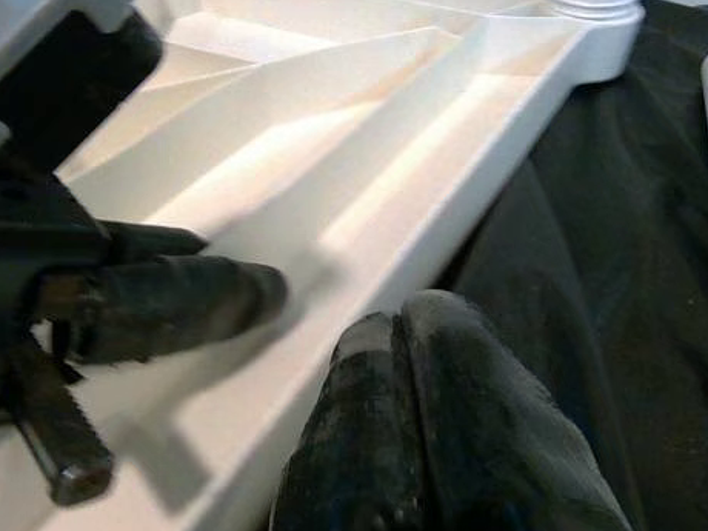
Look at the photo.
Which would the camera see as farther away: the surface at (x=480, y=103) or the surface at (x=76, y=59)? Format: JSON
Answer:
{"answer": "surface at (x=480, y=103)"}
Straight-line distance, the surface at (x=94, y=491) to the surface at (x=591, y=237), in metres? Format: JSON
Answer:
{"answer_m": 0.200}
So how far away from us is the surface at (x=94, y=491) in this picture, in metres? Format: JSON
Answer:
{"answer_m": 0.115}
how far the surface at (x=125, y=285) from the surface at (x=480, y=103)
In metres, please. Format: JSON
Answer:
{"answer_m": 0.231}
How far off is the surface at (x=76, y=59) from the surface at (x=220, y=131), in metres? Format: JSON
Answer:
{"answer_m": 0.161}
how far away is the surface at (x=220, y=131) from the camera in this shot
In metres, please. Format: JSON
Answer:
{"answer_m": 0.266}
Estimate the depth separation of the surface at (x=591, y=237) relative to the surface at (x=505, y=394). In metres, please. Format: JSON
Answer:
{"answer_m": 0.180}
